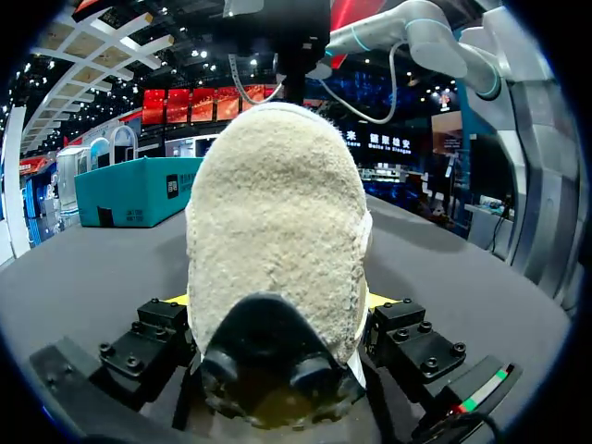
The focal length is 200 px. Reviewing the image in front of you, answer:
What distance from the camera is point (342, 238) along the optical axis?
60mm

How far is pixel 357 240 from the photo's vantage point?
0.206ft

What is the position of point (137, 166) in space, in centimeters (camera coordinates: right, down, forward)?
(-29.4, -10.7, 28.1)

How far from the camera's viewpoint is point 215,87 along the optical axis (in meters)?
4.22

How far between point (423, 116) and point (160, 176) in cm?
485.8

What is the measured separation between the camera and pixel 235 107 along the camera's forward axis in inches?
178.82

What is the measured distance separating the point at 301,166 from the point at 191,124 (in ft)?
18.97

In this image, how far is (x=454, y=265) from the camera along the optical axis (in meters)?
0.18

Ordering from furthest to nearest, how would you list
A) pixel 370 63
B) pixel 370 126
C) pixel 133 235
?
1. pixel 370 63
2. pixel 370 126
3. pixel 133 235

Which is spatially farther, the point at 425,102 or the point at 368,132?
the point at 425,102

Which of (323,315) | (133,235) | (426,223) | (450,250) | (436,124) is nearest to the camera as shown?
(323,315)

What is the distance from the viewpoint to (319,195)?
2.41 inches

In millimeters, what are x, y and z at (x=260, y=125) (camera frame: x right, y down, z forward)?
(-10, -33, 61)

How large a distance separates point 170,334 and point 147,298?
4.84 inches

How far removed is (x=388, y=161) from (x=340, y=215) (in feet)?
9.14

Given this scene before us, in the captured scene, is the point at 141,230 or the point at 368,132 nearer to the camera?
the point at 141,230

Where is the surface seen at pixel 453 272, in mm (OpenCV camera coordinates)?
(198, 61, 169)

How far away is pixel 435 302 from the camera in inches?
5.14

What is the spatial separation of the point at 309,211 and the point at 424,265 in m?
0.22

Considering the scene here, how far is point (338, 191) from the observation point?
0.06m

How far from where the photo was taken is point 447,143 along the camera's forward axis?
2.72 m

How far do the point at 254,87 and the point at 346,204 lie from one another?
18.765 ft

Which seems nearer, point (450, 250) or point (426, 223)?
point (450, 250)
